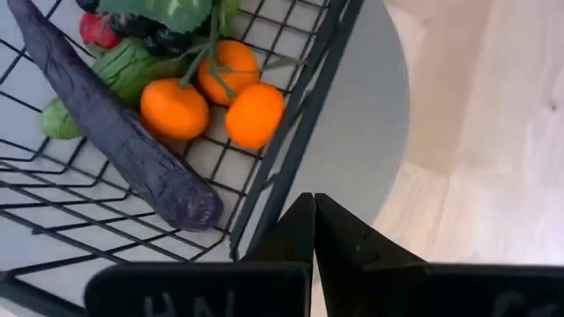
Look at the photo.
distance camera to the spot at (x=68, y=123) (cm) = 18
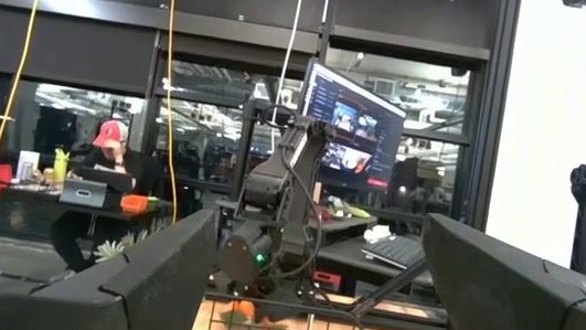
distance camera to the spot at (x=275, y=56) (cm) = 325
